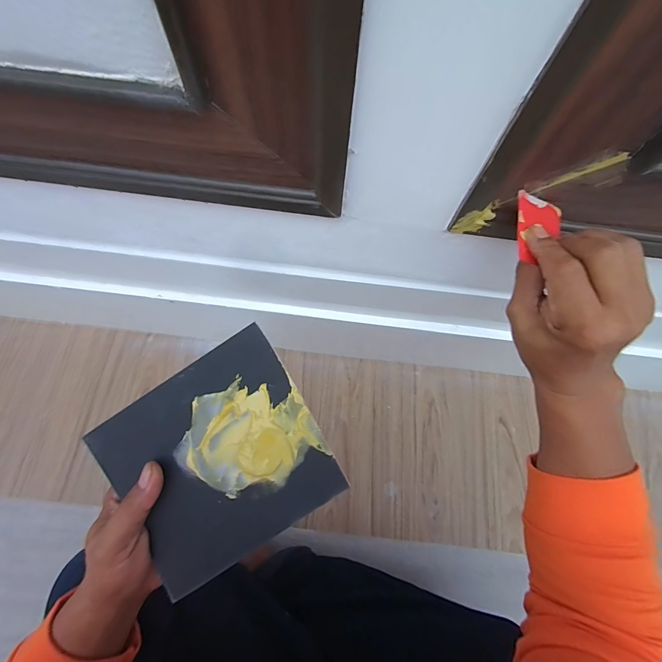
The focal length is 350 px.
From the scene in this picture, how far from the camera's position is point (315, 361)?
2.179 ft

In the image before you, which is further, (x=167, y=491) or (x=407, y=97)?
(x=167, y=491)

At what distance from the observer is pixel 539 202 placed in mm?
272

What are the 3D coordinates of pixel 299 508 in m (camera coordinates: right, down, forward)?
(-0.024, 0.139, 0.272)

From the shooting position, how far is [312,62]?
19.1 cm

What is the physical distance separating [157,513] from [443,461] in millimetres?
487

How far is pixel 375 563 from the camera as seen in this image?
1.827 feet

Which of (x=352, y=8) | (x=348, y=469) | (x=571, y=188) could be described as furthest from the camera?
(x=348, y=469)

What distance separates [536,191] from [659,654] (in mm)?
351

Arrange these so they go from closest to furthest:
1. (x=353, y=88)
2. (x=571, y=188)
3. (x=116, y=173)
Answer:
(x=353, y=88), (x=571, y=188), (x=116, y=173)

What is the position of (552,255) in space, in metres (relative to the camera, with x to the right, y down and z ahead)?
(0.150, -0.051, 0.236)

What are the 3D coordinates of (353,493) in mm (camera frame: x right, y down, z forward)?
(38, 275, 591)

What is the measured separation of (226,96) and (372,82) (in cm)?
9.4

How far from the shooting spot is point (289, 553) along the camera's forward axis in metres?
0.498

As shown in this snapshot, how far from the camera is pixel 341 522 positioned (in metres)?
0.578

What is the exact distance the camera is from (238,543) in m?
0.275

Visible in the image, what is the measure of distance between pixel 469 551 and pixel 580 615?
1.067ft

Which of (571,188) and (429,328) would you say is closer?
(571,188)

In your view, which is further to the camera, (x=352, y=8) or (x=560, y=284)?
(x=560, y=284)

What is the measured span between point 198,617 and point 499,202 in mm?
560

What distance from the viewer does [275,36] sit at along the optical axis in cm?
18.6

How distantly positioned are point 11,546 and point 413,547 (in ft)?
2.069

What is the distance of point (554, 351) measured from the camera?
9.77 inches
